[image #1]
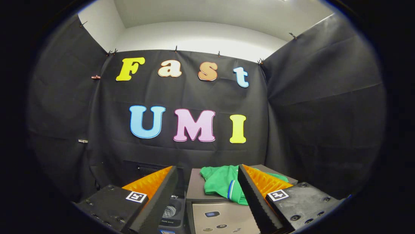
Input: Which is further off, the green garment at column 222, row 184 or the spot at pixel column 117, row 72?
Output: The spot at pixel column 117, row 72
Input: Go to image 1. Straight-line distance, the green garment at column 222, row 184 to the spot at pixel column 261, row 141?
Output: About 889 mm
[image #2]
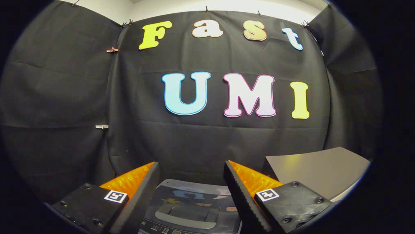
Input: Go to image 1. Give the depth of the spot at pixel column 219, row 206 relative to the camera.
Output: About 277 mm
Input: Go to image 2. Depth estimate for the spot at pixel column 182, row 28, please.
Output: About 643 mm
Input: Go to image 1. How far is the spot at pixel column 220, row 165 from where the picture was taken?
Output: About 1004 mm
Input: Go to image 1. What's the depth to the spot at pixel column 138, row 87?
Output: About 1027 mm
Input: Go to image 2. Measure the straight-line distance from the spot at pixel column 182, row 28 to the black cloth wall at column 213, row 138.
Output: About 760 mm
